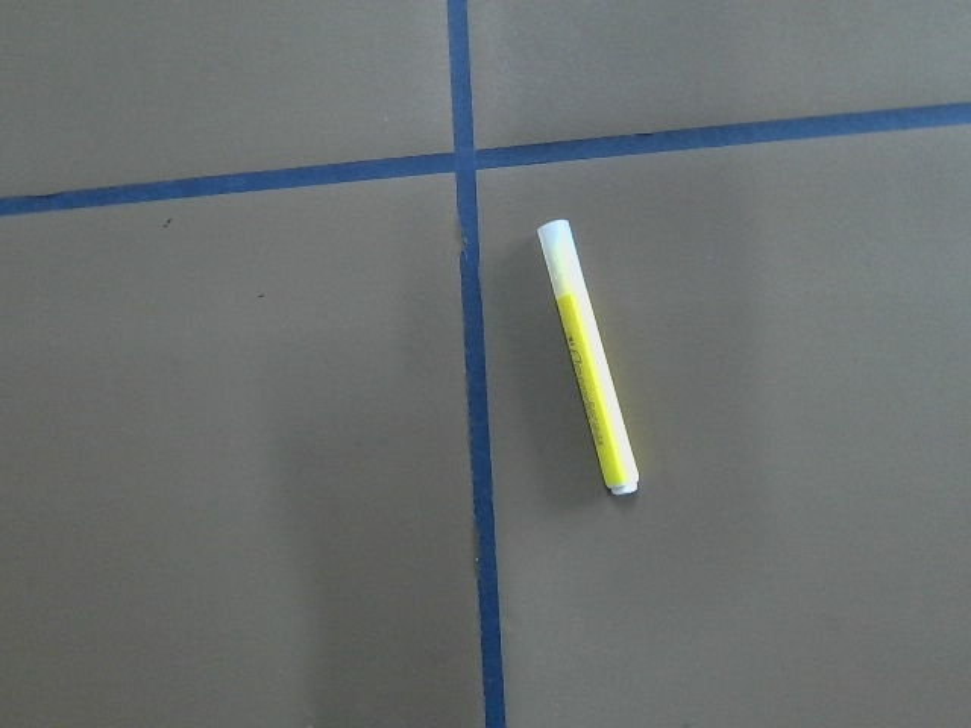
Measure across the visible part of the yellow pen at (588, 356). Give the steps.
True size ≈ 13.3 cm
Edge pixels: (552, 221), (625, 494)
Apparent size = sqrt((625 - 552)^2 + (494 - 221)^2) = 283 px
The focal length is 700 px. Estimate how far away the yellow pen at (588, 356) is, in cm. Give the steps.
Distance from the camera = focal length * true size / apparent size = 700 * 13.3 / 283 = 32.9 cm
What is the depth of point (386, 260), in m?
0.356
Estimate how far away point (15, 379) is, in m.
0.377
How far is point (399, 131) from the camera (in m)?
0.358
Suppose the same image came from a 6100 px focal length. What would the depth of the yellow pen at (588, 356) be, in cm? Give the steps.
Distance from the camera = focal length * true size / apparent size = 6100 * 13.3 / 283 = 286.7 cm
